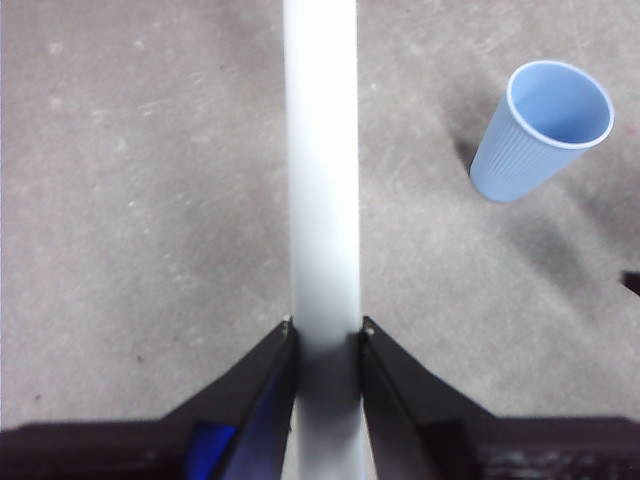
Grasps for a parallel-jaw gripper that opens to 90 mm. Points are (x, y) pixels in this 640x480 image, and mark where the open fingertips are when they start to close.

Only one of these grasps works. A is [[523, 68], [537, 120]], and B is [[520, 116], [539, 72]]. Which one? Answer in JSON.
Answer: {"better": "A", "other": "slips"}

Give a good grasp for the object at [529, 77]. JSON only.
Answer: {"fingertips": [[495, 91], [554, 177]]}

